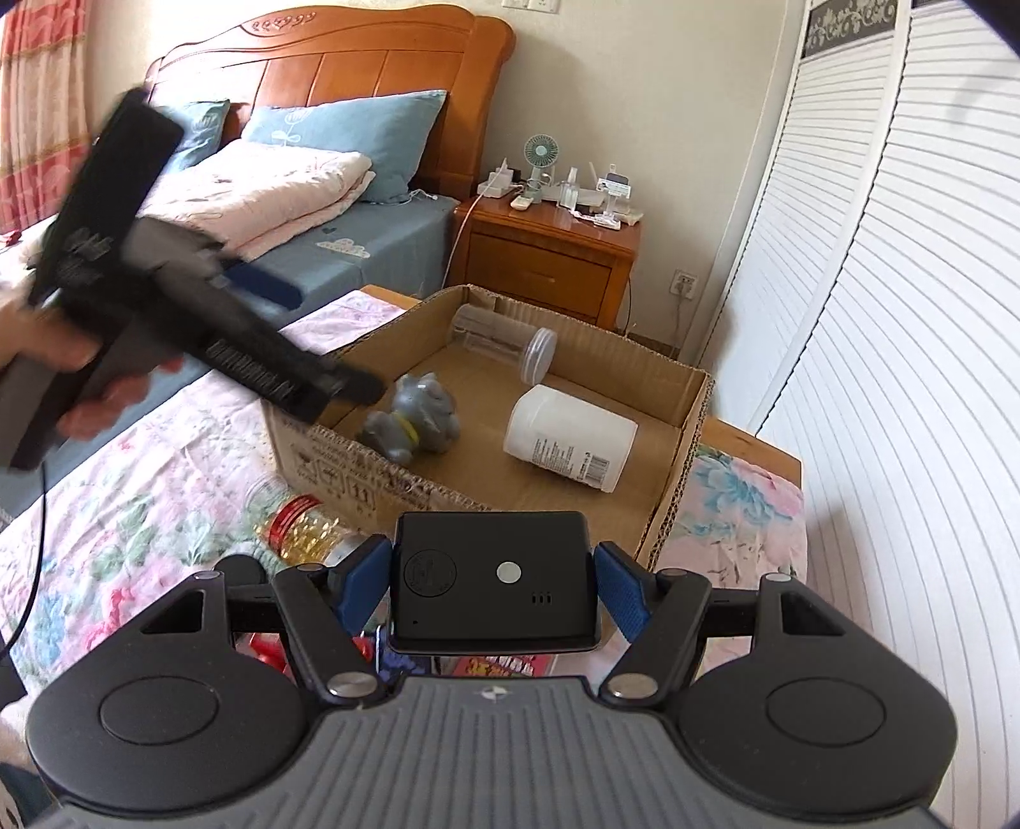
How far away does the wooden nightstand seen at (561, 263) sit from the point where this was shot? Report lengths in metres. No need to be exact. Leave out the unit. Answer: 1.14
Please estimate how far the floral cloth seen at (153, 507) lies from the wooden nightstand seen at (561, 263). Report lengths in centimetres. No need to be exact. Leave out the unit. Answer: 107
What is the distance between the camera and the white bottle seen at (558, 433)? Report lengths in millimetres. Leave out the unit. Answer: 316
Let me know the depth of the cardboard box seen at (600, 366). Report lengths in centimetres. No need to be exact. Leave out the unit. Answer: 43
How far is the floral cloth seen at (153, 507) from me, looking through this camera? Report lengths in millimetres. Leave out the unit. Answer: 285
